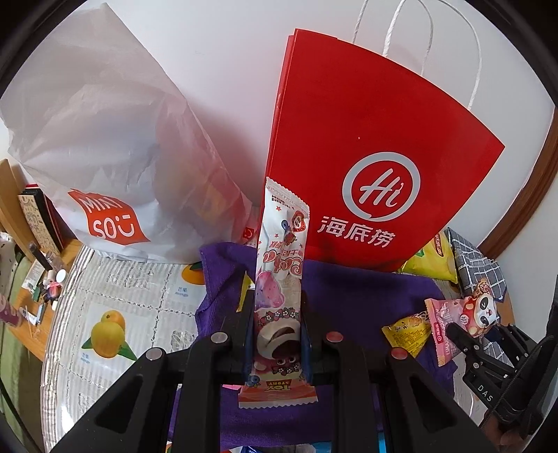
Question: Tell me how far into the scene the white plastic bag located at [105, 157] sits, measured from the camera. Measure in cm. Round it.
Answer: 11

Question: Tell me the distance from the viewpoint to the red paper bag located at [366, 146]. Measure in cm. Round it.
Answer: 15

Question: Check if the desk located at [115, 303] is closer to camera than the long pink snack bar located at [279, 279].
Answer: Nope

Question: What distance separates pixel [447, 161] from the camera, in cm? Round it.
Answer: 14

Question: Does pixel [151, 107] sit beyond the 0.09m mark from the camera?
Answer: Yep

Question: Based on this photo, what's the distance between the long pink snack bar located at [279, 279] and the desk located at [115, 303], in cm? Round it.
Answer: 24

